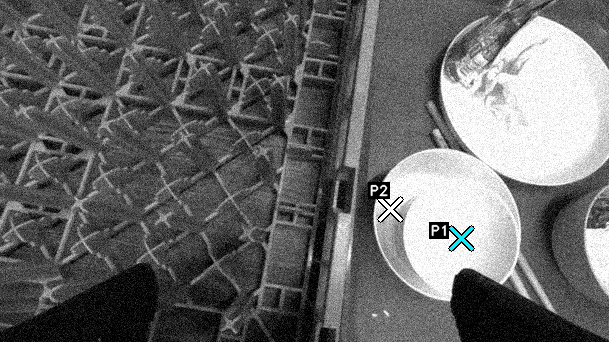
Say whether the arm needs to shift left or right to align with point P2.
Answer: Right.
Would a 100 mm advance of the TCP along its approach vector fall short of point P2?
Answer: Yes.
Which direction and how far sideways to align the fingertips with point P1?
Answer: Right by 104 mm.
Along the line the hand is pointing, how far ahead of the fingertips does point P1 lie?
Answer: 93 mm.
